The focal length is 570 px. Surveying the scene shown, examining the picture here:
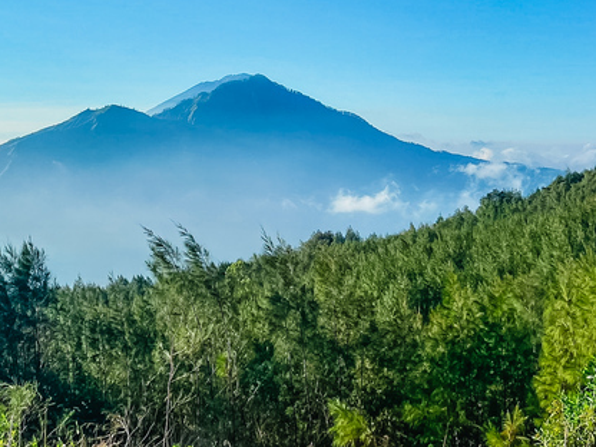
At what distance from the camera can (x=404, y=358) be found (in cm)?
1909

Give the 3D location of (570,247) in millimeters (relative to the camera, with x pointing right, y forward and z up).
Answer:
(15108, 35464, -1370)

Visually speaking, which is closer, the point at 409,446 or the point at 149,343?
the point at 409,446

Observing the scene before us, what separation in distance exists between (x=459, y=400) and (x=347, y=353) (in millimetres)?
3550

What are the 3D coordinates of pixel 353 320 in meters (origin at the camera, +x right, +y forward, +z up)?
(1.70, 19.31, -3.19)

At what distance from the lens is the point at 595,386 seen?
7368mm

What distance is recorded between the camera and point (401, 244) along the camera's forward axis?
179ft

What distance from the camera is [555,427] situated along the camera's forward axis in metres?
7.62

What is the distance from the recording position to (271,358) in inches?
820

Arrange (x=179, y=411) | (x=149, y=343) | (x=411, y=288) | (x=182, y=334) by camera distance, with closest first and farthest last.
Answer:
(x=182, y=334)
(x=179, y=411)
(x=149, y=343)
(x=411, y=288)

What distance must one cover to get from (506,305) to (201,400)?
1012 centimetres

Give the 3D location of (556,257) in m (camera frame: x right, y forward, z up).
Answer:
(12.70, 31.35, -1.72)

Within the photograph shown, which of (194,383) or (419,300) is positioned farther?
(419,300)

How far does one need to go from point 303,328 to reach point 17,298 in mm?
21961

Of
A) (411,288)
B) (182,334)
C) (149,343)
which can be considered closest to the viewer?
(182,334)

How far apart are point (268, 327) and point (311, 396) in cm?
271

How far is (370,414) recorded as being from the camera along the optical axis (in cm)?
1899

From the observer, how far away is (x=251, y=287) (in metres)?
21.4

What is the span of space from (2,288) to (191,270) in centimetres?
2114

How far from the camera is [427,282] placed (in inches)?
1396

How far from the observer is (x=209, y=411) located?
1861 cm

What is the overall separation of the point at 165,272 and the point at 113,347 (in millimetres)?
12162

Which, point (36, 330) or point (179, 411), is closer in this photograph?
point (179, 411)
